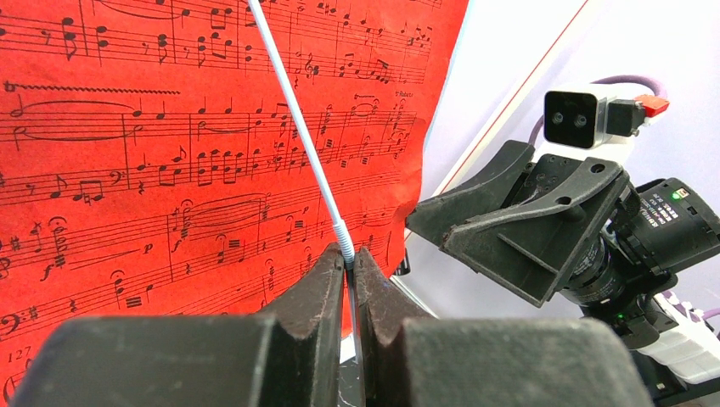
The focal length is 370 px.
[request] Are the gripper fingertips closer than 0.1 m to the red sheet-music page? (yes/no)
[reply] yes
